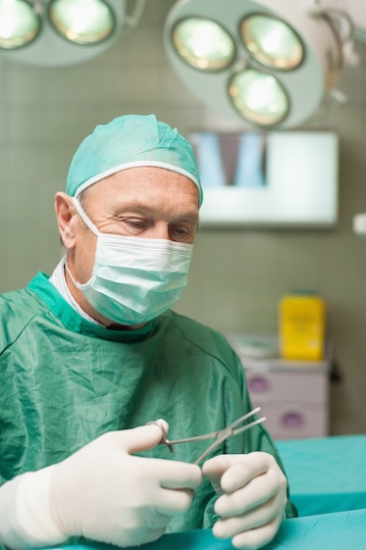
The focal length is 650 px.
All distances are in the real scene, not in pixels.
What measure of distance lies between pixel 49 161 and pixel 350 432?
250cm

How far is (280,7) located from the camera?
1526 mm

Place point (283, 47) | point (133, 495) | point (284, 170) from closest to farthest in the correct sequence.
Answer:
point (133, 495) → point (283, 47) → point (284, 170)

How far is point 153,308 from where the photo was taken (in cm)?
128

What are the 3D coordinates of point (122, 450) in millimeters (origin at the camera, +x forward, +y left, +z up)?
(965, 89, -258)

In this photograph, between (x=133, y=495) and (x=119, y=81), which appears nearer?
(x=133, y=495)

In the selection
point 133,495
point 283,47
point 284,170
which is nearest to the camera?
point 133,495

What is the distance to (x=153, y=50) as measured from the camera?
4020 mm

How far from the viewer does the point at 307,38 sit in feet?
5.06

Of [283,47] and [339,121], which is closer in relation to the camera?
[283,47]

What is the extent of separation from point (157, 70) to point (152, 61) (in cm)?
6

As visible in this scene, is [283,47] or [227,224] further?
[227,224]

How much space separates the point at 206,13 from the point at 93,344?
0.91 m

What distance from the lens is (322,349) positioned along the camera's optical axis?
143 inches

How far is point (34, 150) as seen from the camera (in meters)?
4.05

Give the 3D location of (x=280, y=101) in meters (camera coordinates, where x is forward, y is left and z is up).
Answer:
(1.78, -0.27, 0.48)

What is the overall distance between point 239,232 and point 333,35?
2.41 m

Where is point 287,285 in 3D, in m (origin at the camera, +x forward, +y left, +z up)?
(4.01, -0.64, -0.07)

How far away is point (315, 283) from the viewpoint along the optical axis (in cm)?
399

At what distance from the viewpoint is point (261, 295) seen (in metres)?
4.02

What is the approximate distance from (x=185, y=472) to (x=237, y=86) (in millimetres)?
1210

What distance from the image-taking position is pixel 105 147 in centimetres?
125

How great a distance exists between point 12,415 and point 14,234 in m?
3.06
